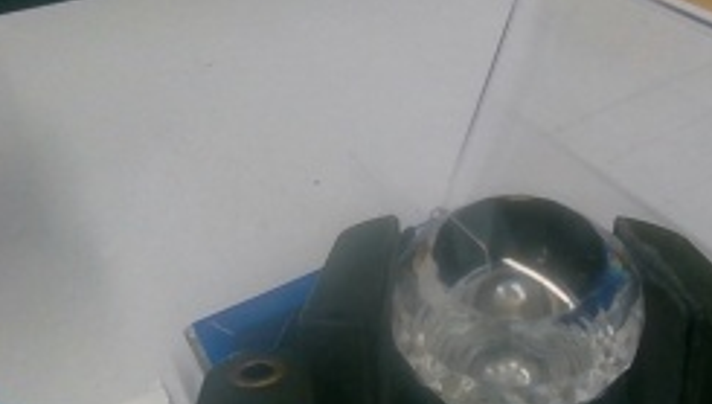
Estimate the distance between the camera and the surface at (30,236). A rough figure will do. Don't use digits. ten inches
Let me know whether the surface at (50,45) is farther from the camera than 6.8 inches. Write 1 for yes and 0 for no. 1
Estimate the true distance between the surface at (106,45) and the surface at (33,324). A rough figure will do. Don't use digits. eight inches
